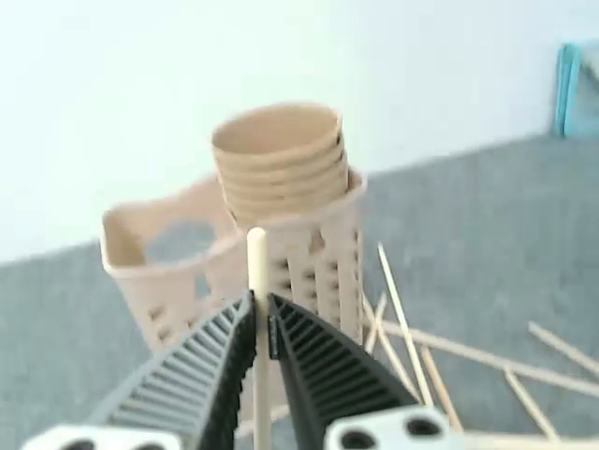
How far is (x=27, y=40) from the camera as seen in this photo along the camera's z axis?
39.2cm

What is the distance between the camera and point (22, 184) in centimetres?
46.0

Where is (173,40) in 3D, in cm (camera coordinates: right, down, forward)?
(-12.8, -18.8, 43.0)

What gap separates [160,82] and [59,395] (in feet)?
1.018

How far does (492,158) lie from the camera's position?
52.1cm

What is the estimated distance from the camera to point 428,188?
48.3cm

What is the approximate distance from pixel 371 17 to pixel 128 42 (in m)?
0.262

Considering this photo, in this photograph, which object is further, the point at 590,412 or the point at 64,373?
the point at 64,373

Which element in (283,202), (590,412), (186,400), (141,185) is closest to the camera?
(186,400)

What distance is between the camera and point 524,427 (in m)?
0.265

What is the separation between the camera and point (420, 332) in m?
0.328

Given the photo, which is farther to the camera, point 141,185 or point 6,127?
point 141,185

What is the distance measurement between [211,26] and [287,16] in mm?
81

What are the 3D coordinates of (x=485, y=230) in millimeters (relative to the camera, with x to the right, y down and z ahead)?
(182, 3, 417)

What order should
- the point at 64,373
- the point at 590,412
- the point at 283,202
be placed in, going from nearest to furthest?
the point at 283,202
the point at 590,412
the point at 64,373

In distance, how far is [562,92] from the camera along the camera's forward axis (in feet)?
1.961

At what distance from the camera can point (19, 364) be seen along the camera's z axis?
1.126 ft

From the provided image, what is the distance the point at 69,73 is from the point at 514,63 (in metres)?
0.546

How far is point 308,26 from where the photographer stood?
0.463 metres

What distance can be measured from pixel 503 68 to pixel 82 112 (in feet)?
1.726

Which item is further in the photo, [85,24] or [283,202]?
[85,24]

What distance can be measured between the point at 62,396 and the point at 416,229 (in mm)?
339

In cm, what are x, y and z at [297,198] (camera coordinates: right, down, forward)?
(-0.1, -1.4, 21.1)
